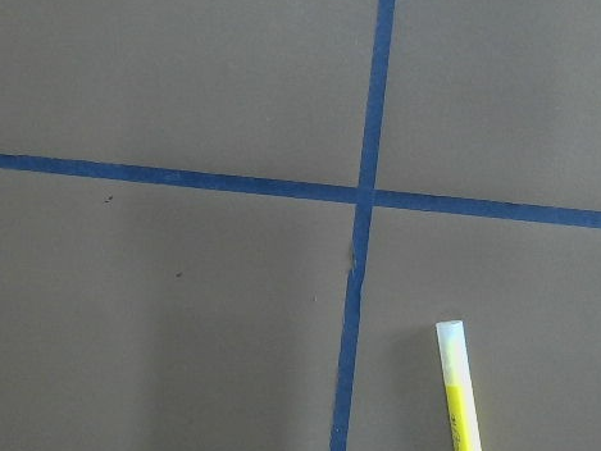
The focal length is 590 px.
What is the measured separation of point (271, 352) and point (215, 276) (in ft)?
0.19

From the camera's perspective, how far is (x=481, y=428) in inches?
13.86

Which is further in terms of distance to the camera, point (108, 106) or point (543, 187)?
point (108, 106)

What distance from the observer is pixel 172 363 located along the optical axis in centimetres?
37.3

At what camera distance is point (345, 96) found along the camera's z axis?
36.4 centimetres

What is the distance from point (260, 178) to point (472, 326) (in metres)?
0.16

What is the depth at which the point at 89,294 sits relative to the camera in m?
0.38

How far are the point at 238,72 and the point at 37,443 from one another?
0.871 feet

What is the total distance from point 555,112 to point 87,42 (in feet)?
0.96

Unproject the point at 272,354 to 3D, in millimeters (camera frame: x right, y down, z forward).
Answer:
(-17, 79, 366)

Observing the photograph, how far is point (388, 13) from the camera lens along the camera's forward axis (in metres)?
0.36

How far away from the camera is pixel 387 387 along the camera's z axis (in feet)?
1.18

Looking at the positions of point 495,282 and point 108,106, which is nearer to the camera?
point 495,282

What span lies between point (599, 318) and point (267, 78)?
0.815 feet

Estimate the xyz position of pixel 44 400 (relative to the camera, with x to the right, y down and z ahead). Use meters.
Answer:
(-0.161, 0.110, 0.381)

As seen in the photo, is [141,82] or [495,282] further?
[141,82]

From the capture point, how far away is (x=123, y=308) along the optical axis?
1.236 feet

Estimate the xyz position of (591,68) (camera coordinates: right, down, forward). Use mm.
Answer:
(175, -95, 349)

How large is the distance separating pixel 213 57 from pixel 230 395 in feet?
0.69

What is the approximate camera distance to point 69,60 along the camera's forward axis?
0.38 m

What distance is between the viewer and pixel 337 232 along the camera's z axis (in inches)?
14.31
